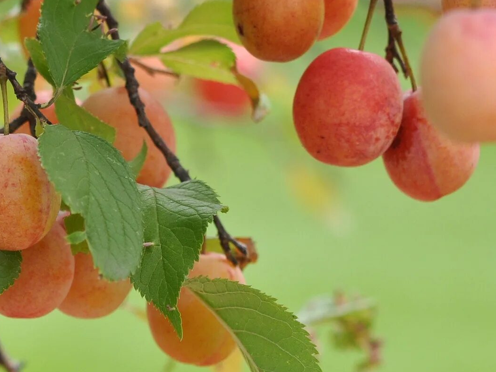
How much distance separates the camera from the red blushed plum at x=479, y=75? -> 42.8 cm
